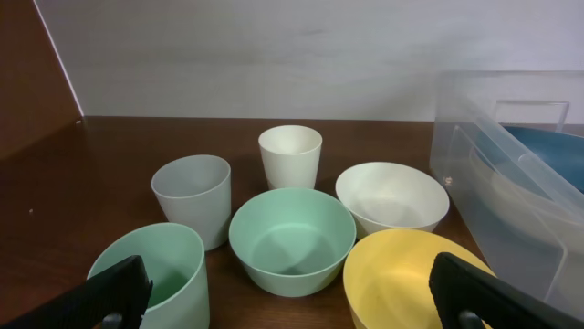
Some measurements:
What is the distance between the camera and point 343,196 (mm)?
351 mm
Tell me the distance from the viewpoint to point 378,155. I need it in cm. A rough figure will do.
49 cm
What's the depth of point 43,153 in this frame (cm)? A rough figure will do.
52 cm
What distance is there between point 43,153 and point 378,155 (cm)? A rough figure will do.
59 cm
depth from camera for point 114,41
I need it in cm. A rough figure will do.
59 cm
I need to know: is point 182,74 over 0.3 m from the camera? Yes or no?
yes
